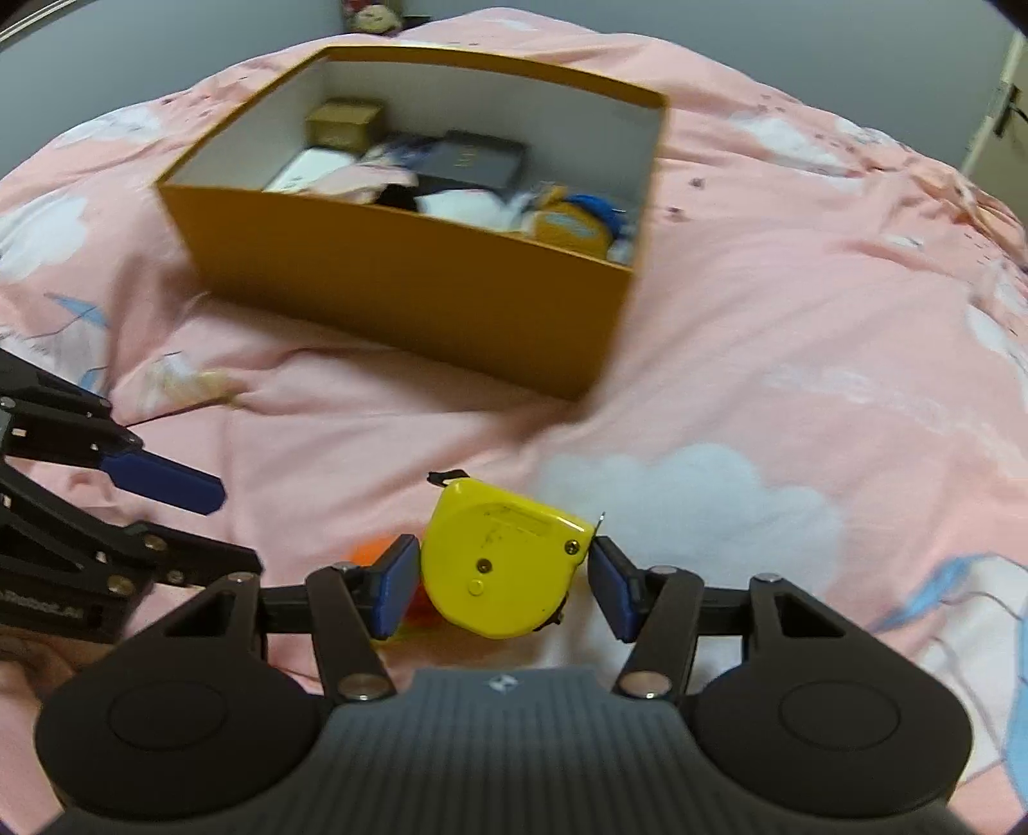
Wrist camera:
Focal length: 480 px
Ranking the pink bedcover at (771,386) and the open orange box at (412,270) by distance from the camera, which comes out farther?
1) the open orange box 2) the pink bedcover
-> 1
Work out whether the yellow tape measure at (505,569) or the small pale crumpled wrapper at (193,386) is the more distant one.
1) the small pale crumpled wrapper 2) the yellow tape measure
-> 1
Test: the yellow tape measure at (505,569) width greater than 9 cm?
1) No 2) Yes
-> 1
